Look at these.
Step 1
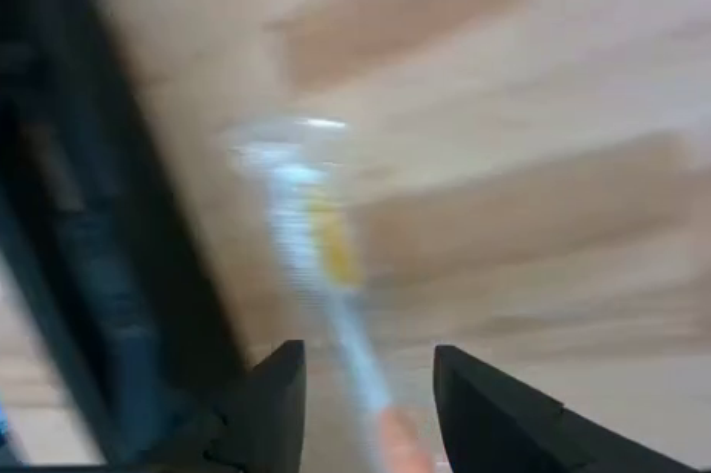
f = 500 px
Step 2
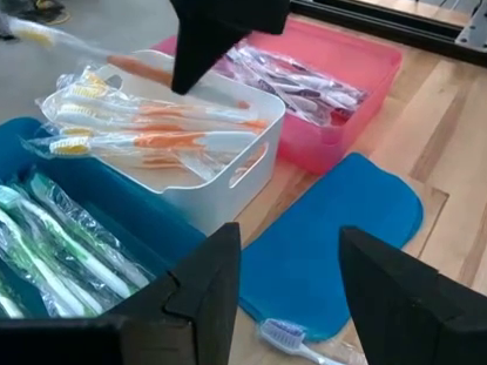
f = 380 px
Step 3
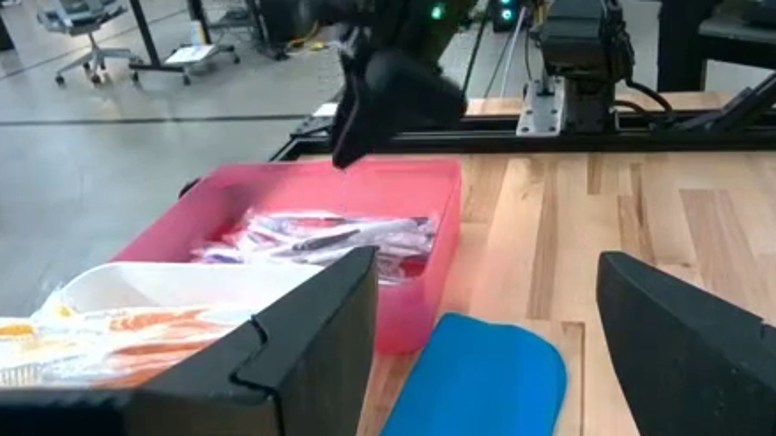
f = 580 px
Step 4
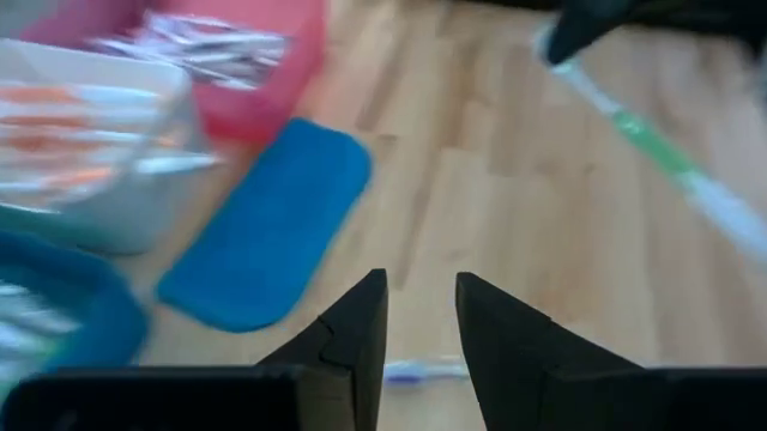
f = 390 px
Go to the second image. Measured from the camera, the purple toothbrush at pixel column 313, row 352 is 26.4 cm away.
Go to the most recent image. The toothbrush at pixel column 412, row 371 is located 16.5 cm from the end effector's fingertips.
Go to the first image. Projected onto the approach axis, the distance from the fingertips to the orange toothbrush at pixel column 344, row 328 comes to 2.5 cm.
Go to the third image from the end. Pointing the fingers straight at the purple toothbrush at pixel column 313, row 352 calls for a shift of 3.0 cm to the right and 15.2 cm down.
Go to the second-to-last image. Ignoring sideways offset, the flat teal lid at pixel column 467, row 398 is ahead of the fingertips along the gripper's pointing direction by 19.7 cm.
